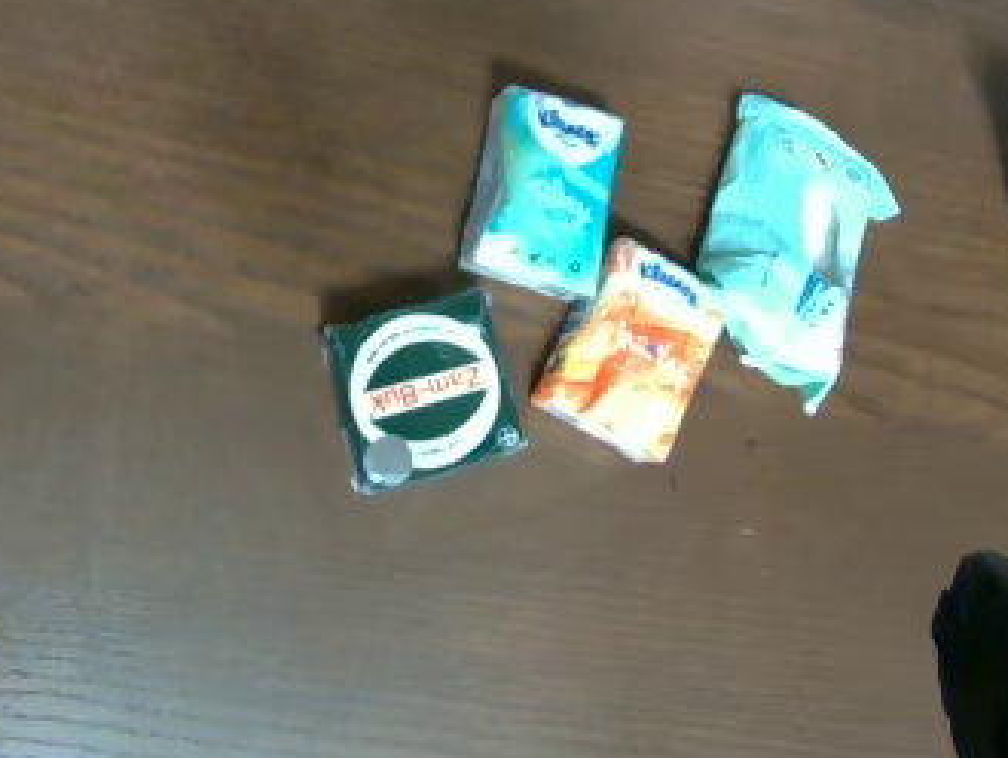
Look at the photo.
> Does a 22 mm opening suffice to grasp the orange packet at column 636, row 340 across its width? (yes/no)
no
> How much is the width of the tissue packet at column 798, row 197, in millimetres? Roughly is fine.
~60 mm
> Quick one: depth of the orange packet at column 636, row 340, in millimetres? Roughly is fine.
~376 mm
